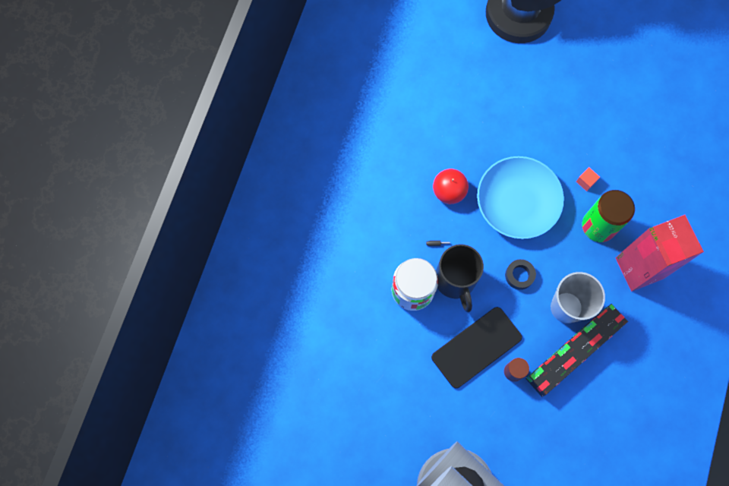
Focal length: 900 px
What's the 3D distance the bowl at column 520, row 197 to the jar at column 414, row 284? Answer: 0.30 m
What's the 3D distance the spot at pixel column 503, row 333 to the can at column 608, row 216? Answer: 0.28 m
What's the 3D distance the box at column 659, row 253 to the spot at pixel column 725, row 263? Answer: 0.27 m
